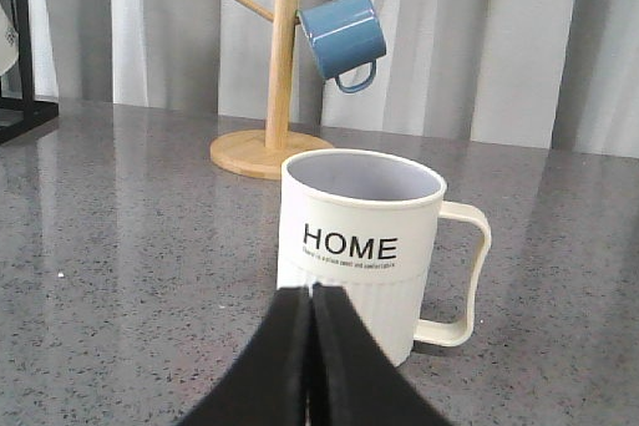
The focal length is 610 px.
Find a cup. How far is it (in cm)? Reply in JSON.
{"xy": [360, 212], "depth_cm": 27.4}
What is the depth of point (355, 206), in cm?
27.3
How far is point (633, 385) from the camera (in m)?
0.325
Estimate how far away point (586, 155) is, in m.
0.734
